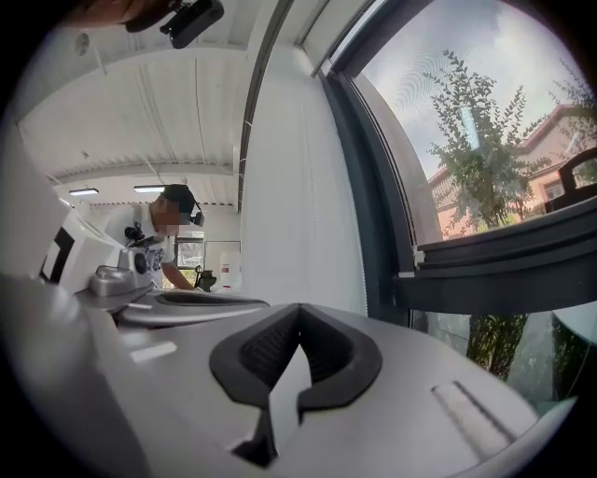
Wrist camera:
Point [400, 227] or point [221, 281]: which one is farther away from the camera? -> point [221, 281]
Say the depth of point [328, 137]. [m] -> 0.32 m
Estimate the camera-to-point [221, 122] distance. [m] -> 1.38 m
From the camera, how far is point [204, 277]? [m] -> 2.33 m
